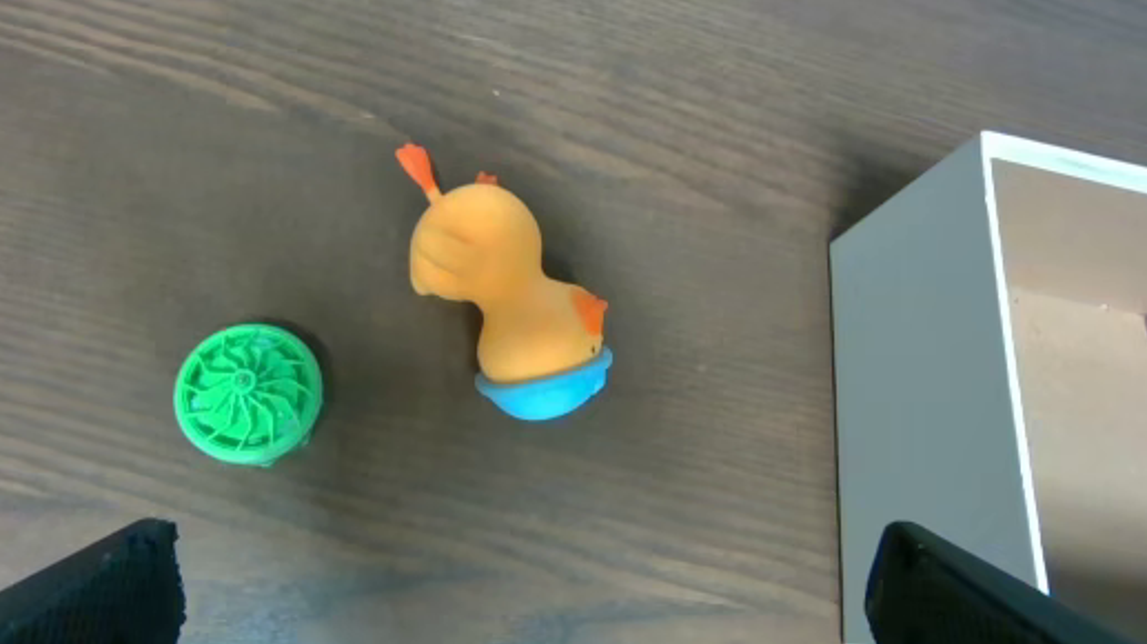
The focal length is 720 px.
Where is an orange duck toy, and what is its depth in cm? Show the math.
Pixel: (542, 351)
Edges: (428, 206), (587, 401)
Span in the image = √((587 − 428)² + (401 − 206)²) = 252 px
Physical span ≈ 9.6 cm
Depth = focal length × physical span ÷ span in the image = 720 × 9.6 ÷ 252 = 27.4 cm
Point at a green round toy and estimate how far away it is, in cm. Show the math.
Pixel: (251, 378)
Edges: (174, 395), (320, 395)
Span in the image = 320 − 174 = 146 px
Physical span ≈ 5.1 cm
Depth = focal length × physical span ÷ span in the image = 720 × 5.1 ÷ 146 = 25.2 cm
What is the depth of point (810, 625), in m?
0.294
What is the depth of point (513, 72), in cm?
36.3
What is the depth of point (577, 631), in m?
0.277
